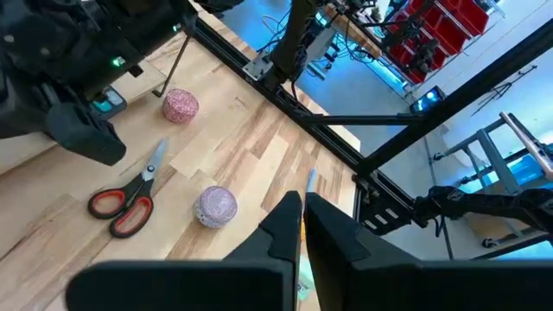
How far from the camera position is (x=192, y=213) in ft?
1.54

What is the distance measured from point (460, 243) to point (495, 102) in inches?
90.85

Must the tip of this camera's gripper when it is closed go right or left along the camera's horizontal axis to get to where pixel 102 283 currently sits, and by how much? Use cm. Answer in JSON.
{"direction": "left", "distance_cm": 3.2}

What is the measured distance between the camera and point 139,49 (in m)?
0.26

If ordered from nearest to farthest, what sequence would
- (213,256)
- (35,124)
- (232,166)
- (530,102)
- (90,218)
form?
(35,124) < (90,218) < (213,256) < (232,166) < (530,102)

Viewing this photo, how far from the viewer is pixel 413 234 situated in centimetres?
287.0

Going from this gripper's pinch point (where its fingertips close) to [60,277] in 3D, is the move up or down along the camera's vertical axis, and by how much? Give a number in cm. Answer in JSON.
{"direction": "down", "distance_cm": 11.9}

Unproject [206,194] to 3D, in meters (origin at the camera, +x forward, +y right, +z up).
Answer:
(0.456, -0.117, -0.059)

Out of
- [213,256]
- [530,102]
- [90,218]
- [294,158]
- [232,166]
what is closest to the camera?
[90,218]

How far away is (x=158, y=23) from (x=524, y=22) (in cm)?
497.7

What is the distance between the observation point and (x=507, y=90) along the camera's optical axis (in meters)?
4.00

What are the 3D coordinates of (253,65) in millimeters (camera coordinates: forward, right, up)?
(806, -72, 269)

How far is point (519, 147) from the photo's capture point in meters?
3.51

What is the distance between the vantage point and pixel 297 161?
2.413 ft

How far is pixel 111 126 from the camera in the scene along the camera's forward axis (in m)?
0.23

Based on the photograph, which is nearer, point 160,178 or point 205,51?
point 160,178

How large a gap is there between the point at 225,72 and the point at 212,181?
0.38 metres

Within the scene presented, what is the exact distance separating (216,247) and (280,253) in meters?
0.43

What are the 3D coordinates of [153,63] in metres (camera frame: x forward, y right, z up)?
(0.617, -0.278, 0.211)

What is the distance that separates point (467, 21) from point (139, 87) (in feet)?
12.35

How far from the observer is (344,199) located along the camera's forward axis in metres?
0.77

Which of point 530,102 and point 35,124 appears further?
point 530,102

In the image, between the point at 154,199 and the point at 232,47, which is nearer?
the point at 154,199

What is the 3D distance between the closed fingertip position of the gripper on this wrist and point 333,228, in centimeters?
3.6

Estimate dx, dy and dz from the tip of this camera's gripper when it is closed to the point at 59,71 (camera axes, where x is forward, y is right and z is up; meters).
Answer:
(0.122, -0.194, 0.092)

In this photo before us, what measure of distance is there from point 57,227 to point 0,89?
0.19 metres

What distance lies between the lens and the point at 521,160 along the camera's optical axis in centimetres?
320.9
